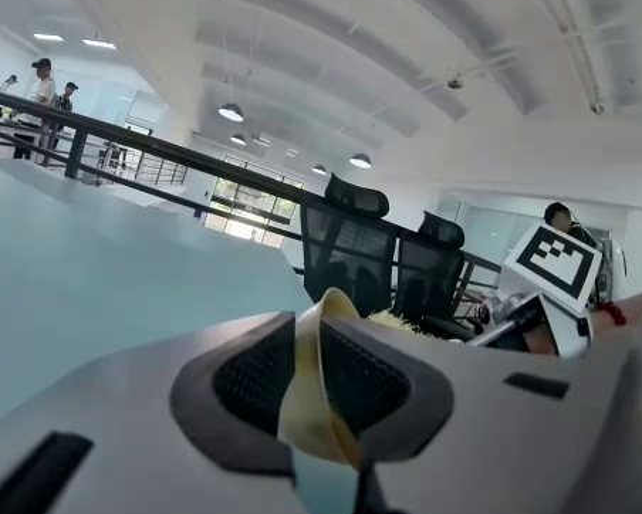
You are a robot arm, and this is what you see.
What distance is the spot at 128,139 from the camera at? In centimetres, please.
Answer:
63.5 centimetres.
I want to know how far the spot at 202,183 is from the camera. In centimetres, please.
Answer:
622.9 centimetres.
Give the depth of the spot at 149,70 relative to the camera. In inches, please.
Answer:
84.9 inches.
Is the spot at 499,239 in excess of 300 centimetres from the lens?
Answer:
Yes.
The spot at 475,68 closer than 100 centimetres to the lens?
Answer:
No.
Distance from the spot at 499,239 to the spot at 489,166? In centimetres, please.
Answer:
197.6 centimetres.
